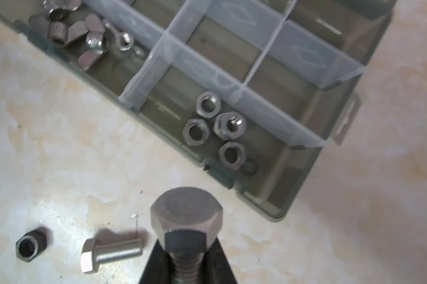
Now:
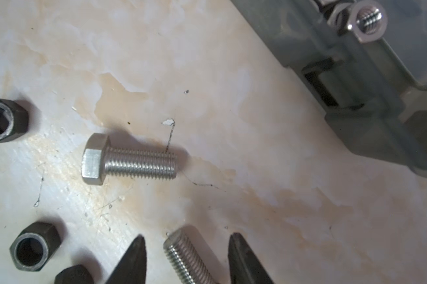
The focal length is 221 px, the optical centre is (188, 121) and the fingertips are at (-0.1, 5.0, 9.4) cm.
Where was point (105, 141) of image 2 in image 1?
[94, 243]
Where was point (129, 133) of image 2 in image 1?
[110, 230]
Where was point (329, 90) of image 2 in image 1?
[217, 176]
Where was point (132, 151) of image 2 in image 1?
[112, 243]
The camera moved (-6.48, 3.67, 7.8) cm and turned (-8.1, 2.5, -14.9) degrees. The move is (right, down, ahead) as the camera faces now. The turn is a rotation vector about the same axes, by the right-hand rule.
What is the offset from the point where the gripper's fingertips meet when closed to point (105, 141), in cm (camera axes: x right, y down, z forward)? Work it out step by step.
Same point in image 1: (94, 243)
Lens distortion: small
Without the rotation = (94, 243) rotated by (8.1, -2.5, 14.9) degrees = (65, 180)
Disparity in x = 65 - 105 = -40 px
Pixels from centre = 65 - 188 = -123 px
Depth = (focal length * move right - pixels from centre * move ahead) / disparity = (221 * (-6.48) - (-123) * 7.8) / (-40) = (-1432.08 - (-959.4)) / (-40) = -472.68 / (-40) = 11.8 cm
Right of the camera = (x - centre x) * depth / focal length = (105 - 188) * 11.8 / 221 = -4.4 cm
Down from the camera = (y - centre y) * depth / focal length = (141 - 121) * 11.8 / 221 = 1.1 cm
From the fingertips = (right, down, depth) - fingertips = (-4.4, 1.1, 11.8) - (-0.1, 5.0, 9.4) = (-4.3, -3.9, 2.4) cm
Would closing now pinch that exact spot? no
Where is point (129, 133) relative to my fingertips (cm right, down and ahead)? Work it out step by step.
Same point in image 1: (110, 230)
Lens distortion: small
Without the rotation = (110, 230) rotated by (8.1, -2.5, 14.9) degrees = (82, 172)
Disparity in x = 82 - 129 = -47 px
Pixels from centre = 82 - 188 = -106 px
Depth = (focal length * move right - pixels from centre * move ahead) / disparity = (221 * (-6.48) - (-106) * 7.8) / (-47) = (-1432.08 - (-826.8)) / (-47) = -605.28 / (-47) = 12.9 cm
Right of the camera = (x - centre x) * depth / focal length = (129 - 188) * 12.9 / 221 = -3.4 cm
Down from the camera = (y - centre y) * depth / focal length = (133 - 121) * 12.9 / 221 = 0.7 cm
From the fingertips = (right, down, depth) - fingertips = (-3.4, 0.7, 12.9) - (-0.1, 5.0, 9.4) = (-3.3, -4.3, 3.5) cm
Would closing now pinch that exact spot? no
